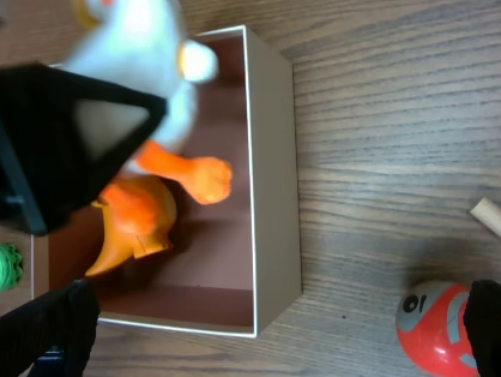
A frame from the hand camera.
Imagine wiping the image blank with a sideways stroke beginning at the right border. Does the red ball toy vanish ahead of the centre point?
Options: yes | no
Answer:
yes
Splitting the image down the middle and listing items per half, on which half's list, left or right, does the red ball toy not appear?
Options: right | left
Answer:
left
